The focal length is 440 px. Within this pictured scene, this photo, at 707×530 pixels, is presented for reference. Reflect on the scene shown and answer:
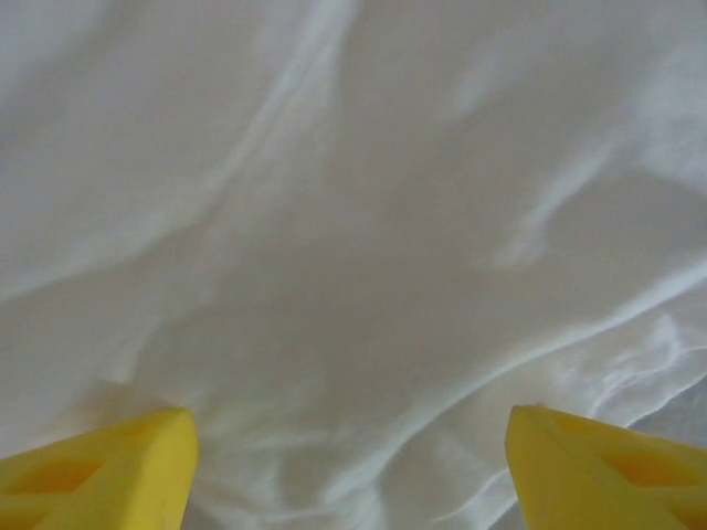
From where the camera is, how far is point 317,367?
4.51 inches

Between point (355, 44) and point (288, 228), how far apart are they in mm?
48

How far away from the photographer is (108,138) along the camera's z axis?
0.319 ft

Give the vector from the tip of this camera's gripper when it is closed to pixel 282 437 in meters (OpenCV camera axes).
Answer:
(-0.018, 0.010, 0.022)

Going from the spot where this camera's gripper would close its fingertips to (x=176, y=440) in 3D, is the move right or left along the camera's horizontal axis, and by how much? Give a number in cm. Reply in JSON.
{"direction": "left", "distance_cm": 3.4}

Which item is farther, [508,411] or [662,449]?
[508,411]

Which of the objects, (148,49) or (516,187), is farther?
(516,187)

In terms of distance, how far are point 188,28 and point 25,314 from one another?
7.5 cm

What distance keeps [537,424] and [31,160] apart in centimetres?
11.9

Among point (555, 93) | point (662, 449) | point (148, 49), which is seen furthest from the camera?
point (555, 93)

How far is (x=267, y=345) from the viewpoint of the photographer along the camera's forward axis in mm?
111

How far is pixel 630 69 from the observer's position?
120 mm

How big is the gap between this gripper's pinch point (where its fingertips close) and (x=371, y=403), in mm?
27

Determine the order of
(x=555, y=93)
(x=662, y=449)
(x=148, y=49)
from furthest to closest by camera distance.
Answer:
(x=555, y=93) → (x=148, y=49) → (x=662, y=449)

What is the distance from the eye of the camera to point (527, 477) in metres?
0.085

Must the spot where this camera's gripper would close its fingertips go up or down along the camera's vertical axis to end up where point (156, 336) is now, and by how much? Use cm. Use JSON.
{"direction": "up", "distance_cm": 1.8}

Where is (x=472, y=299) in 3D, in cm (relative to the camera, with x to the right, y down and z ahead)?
(3.5, 0.9, 12.1)

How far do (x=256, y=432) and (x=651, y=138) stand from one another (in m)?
0.138

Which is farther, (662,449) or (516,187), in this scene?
(516,187)

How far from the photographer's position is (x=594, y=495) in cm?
6.3

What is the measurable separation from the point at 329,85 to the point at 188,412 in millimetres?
82

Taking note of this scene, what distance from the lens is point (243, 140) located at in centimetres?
10.3

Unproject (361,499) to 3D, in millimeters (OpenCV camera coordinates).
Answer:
(4, 66, 123)

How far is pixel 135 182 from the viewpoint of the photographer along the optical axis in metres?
0.100

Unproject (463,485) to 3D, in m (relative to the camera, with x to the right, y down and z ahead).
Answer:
(0.035, 0.066, 0.129)

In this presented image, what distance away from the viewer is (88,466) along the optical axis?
0.071 meters

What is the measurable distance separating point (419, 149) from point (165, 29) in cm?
6.6
